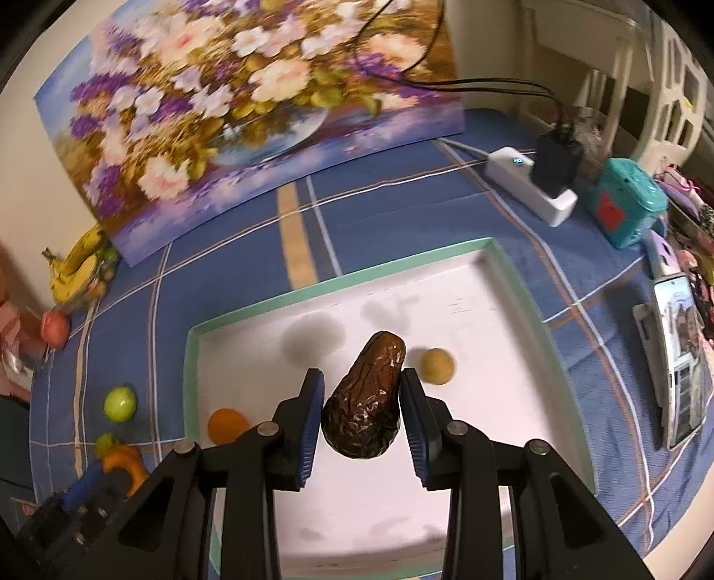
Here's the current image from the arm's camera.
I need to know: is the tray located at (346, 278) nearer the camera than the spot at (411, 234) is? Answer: yes
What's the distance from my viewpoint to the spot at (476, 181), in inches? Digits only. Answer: 11.8
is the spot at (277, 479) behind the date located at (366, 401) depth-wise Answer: no
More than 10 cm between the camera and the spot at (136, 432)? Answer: yes
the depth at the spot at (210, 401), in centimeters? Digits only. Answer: 21.6
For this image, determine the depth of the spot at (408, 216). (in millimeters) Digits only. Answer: 282
